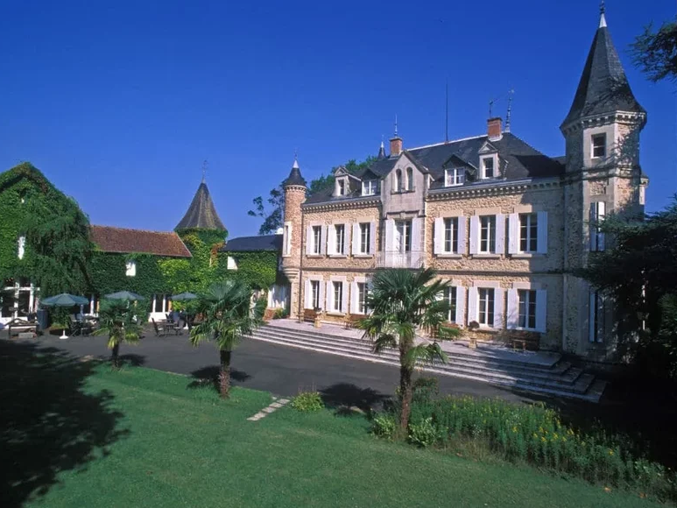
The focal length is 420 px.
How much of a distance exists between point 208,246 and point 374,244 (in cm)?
1379

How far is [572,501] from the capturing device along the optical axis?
6.13 m

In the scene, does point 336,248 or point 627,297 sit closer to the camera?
point 627,297

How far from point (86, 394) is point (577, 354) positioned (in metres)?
16.6

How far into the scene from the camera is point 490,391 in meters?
13.3

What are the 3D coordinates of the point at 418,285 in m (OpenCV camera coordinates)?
(1.67, 0.67, 8.87)

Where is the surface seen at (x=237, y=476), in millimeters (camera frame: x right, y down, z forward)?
(-1521, 3365, 6370)

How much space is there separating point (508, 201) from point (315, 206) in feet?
36.9

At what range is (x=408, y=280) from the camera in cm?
887

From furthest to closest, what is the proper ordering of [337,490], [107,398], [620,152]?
[620,152], [107,398], [337,490]

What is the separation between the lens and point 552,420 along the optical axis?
8553 mm

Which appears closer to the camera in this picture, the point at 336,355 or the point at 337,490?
the point at 337,490

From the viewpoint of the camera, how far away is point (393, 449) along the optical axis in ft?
25.9

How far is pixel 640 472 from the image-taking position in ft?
22.5

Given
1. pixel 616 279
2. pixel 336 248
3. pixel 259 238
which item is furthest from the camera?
pixel 259 238

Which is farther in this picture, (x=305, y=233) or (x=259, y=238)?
(x=259, y=238)

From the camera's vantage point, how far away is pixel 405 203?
2198cm

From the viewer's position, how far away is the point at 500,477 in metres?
6.87

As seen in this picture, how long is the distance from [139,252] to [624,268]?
25211 millimetres

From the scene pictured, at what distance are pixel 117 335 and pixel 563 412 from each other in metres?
13.0

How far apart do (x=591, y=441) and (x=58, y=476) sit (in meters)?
8.53

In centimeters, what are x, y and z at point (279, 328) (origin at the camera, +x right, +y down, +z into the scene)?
(-315, 398, 2268)

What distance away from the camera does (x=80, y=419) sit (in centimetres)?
852
